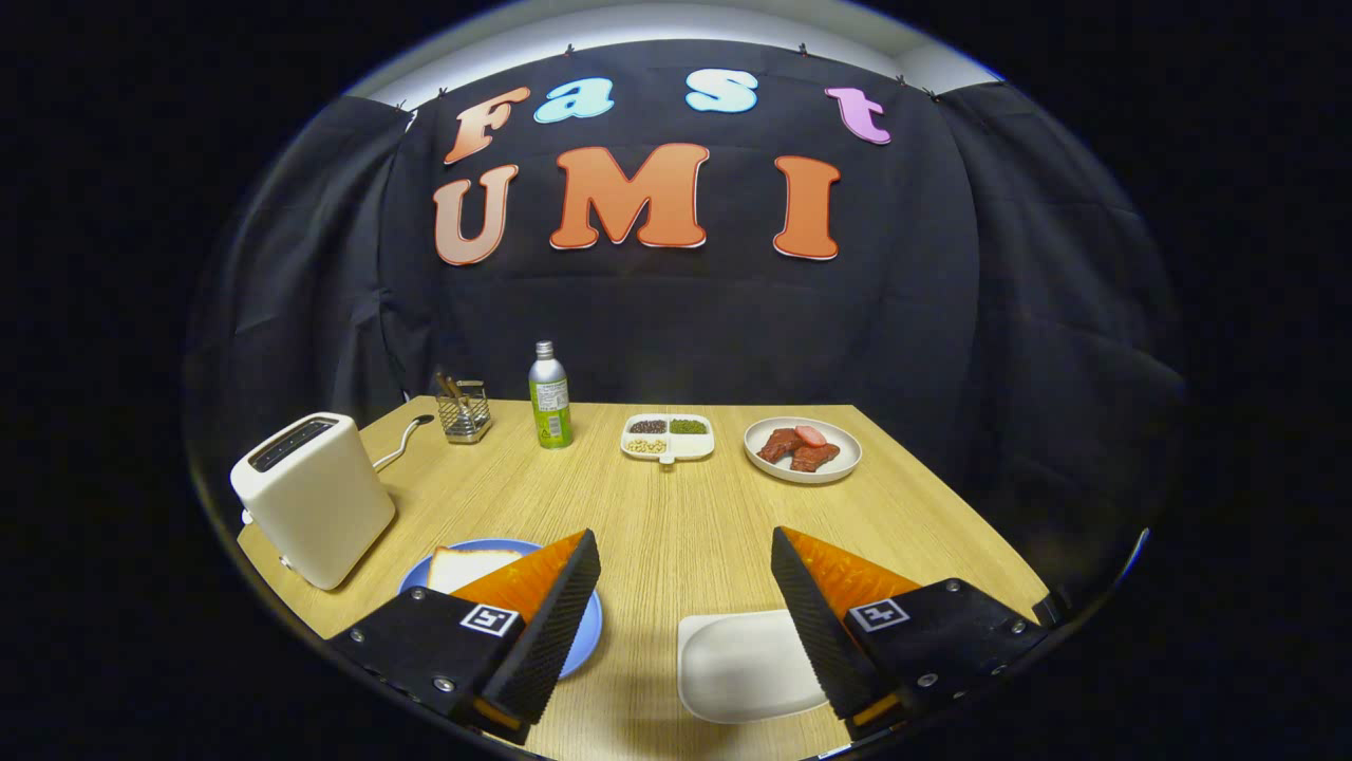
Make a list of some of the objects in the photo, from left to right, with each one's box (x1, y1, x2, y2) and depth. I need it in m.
- orange letter: [433, 165, 518, 265], 0.731 m
- metal mesh basket: [436, 380, 492, 443], 0.545 m
- green bottle: [528, 340, 572, 449], 0.529 m
- orange letter: [550, 144, 709, 249], 0.642 m
- white divided tray: [619, 413, 715, 464], 0.571 m
- white round plate: [744, 416, 862, 484], 0.616 m
- brown meat piece: [758, 428, 805, 463], 0.557 m
- orange letter: [773, 156, 841, 260], 0.679 m
- brown meat piece: [790, 443, 841, 472], 0.515 m

